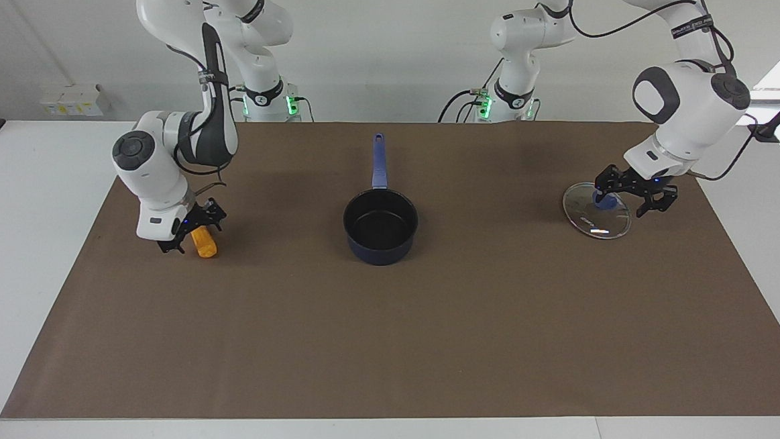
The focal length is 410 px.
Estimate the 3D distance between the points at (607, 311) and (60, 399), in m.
1.12
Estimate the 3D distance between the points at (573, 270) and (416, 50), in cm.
118.5
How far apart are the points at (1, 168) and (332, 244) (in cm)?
93.8
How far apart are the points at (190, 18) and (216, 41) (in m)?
0.05
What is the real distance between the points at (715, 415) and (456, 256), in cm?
57.4
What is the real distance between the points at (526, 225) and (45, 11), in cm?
192.9
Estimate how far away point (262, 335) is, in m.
0.86
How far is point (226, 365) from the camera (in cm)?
82.5
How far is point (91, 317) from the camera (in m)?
0.88
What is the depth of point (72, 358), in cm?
83.1
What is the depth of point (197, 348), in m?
0.84
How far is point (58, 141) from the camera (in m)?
1.18
